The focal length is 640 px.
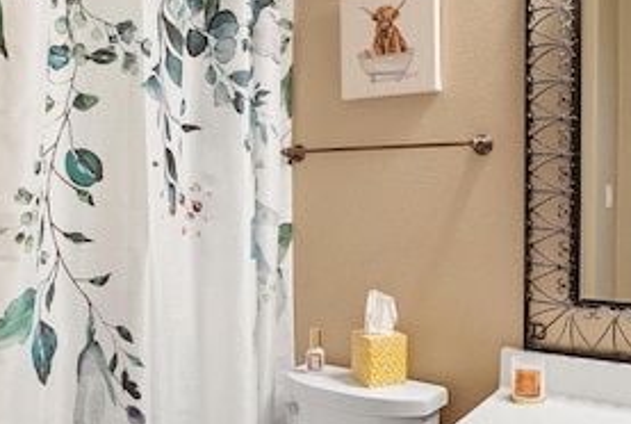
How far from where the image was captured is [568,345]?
4.91 feet

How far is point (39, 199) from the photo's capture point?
1.29 metres

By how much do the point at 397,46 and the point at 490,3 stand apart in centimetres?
27

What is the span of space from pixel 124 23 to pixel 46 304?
0.62 meters

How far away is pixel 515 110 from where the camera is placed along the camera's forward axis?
5.13ft

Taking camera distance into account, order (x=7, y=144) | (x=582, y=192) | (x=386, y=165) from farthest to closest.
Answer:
(x=386, y=165) > (x=582, y=192) > (x=7, y=144)

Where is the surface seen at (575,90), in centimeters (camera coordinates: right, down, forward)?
(62, -29, 148)

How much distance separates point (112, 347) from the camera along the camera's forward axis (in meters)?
1.41

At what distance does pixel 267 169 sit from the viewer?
6.02 ft

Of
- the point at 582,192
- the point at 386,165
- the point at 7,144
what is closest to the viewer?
the point at 7,144

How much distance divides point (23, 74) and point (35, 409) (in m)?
0.64

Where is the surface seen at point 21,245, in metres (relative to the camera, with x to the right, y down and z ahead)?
(-0.56, 0.06, 1.25)

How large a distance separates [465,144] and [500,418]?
674 mm

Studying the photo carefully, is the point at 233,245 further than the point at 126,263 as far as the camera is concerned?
Yes

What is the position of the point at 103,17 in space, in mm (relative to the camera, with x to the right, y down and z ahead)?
(-458, -426, 1410)

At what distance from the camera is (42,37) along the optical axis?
1.27m

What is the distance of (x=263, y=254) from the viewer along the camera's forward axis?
183cm

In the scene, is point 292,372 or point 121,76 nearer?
point 121,76

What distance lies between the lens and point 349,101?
1856 mm

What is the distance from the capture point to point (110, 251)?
1.41 meters

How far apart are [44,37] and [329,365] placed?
1145mm

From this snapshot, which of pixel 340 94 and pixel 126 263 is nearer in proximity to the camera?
pixel 126 263

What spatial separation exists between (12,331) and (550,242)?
3.86 feet
